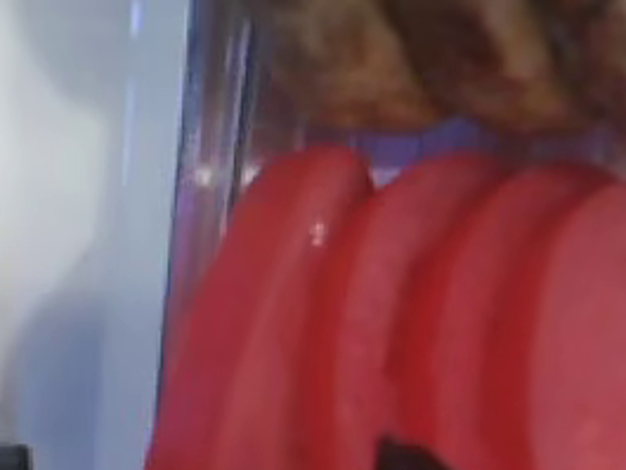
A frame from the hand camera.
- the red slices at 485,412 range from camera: 16.1 centimetres
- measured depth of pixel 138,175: 19.5 centimetres
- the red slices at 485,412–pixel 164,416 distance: 5.0 centimetres
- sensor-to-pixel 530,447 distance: 15.8 centimetres
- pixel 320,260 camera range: 15.4 centimetres
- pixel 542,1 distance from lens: 14.9 centimetres
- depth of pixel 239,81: 15.7 centimetres
